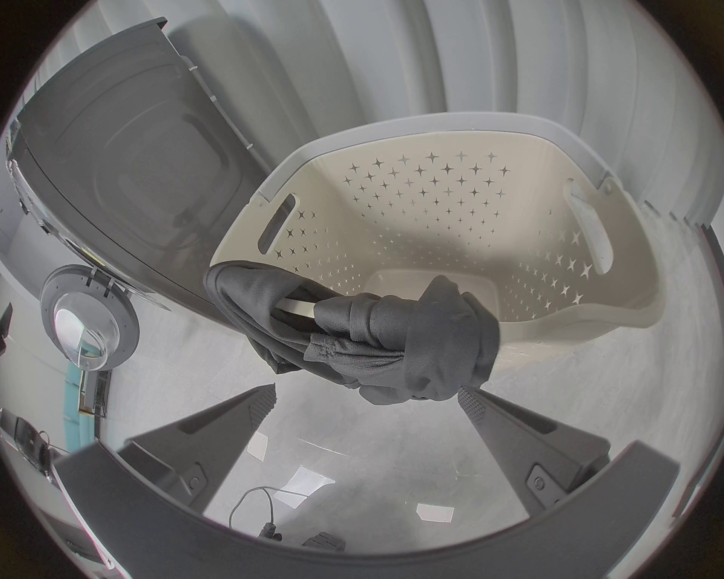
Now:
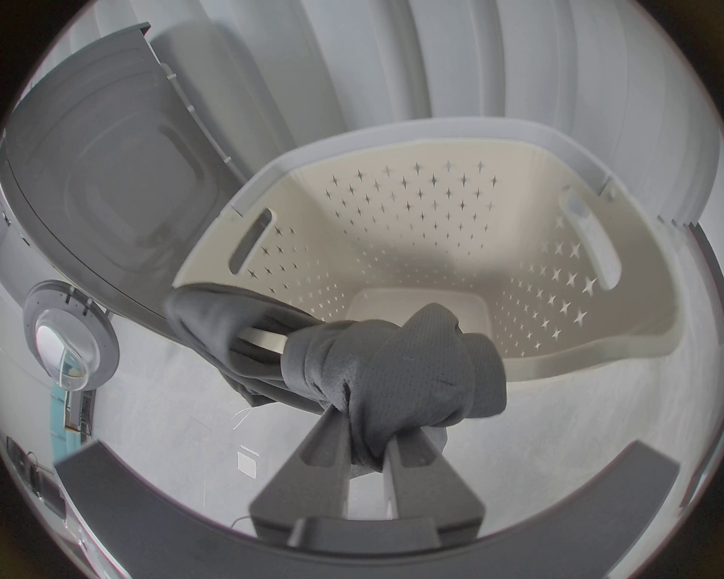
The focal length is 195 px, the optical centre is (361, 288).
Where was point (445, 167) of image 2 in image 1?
[459, 157]
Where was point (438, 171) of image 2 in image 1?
[452, 161]
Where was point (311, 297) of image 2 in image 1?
[330, 276]
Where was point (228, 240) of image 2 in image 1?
[258, 221]
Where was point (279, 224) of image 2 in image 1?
[302, 208]
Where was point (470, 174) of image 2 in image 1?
[481, 164]
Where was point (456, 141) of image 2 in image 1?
[468, 133]
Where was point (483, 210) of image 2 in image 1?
[494, 197]
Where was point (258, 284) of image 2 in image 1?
[284, 263]
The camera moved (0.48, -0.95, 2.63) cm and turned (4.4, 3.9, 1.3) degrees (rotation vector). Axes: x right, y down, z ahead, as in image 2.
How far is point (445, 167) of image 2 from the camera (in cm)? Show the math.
In image 1: (459, 157)
Lens distortion: too large to triangulate
Depth ≈ 20.7 cm
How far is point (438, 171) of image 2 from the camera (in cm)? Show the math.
In image 1: (452, 161)
Lens distortion: too large to triangulate
Depth ≈ 21.5 cm
